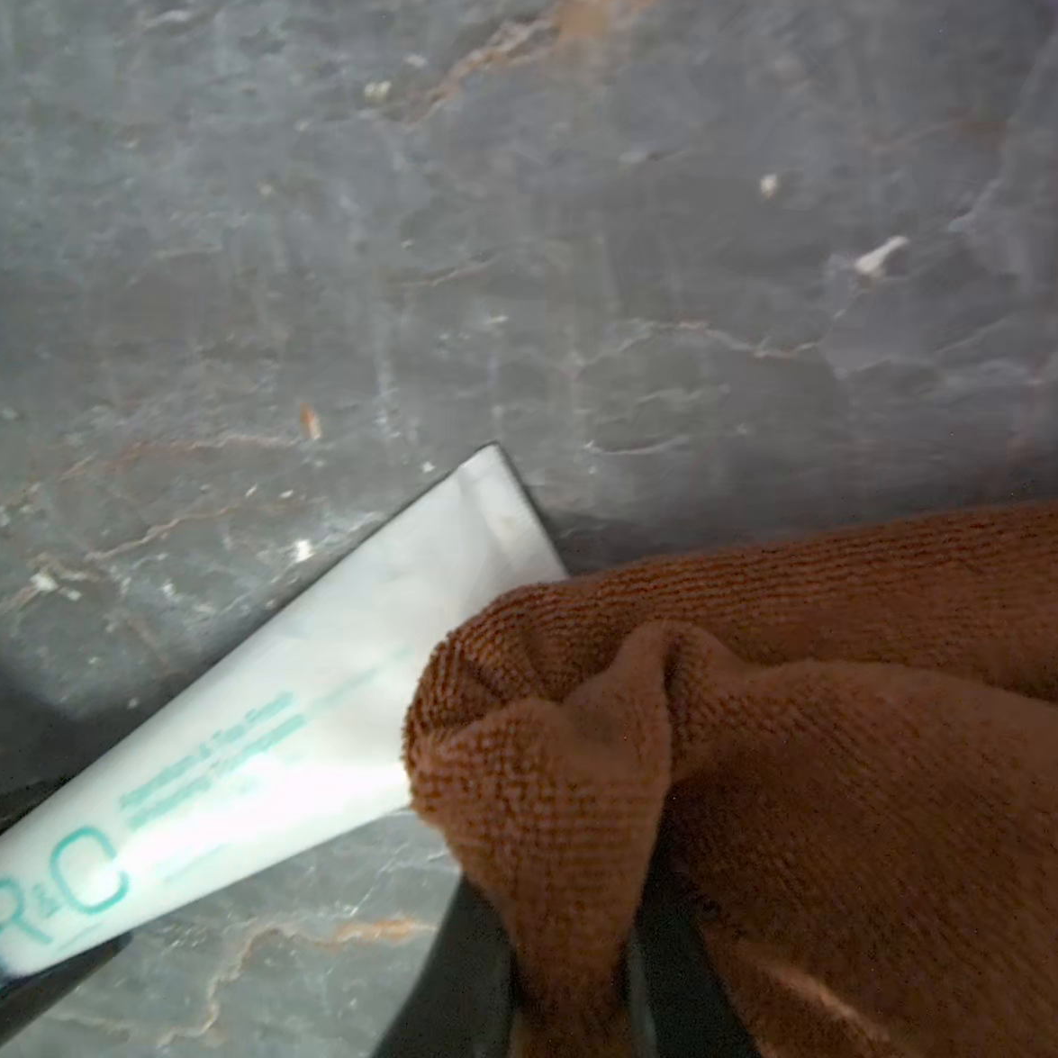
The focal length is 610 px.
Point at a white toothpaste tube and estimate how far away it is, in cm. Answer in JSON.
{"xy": [264, 763], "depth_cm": 11.3}
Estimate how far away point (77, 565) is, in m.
0.132
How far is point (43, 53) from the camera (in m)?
0.107
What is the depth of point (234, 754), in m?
0.114
